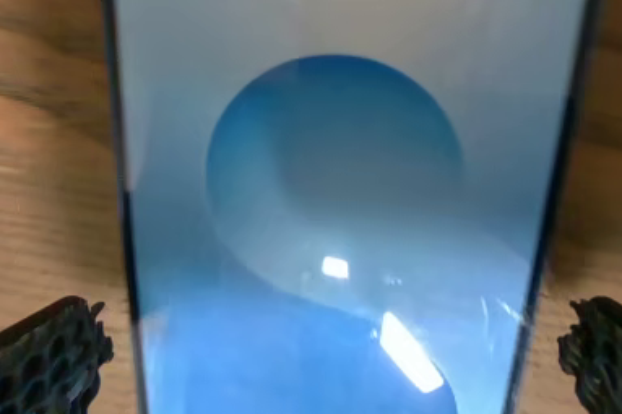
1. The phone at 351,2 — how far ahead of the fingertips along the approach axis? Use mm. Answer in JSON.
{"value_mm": 12}
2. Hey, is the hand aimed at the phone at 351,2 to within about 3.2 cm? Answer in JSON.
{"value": false}
